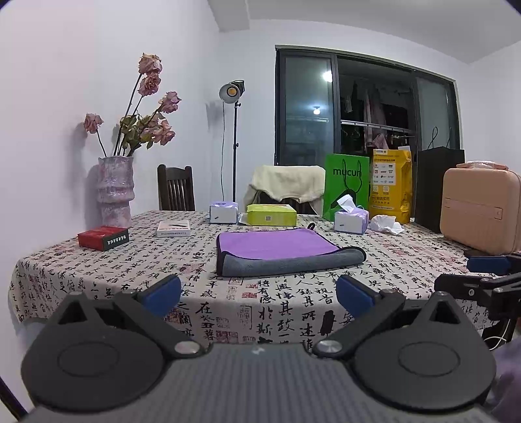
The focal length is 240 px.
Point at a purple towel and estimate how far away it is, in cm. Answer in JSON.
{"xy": [290, 243], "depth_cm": 60.3}
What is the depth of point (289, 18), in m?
2.022
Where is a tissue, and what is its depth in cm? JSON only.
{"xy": [380, 224], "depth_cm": 75.4}
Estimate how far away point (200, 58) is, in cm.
162.3
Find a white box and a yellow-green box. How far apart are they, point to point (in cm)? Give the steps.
White box: at (223, 212), depth ≈ 83.7 cm
Yellow-green box: at (261, 215), depth ≈ 82.5 cm
Offset across the image ≈ 13.1 cm
Depth offset = 83.7 − 82.5 = 1.2 cm
Total distance = √(offset across the image² + depth offset²) = √(13.1² + 1.2²) = 13.2 cm
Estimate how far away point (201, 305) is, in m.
0.326
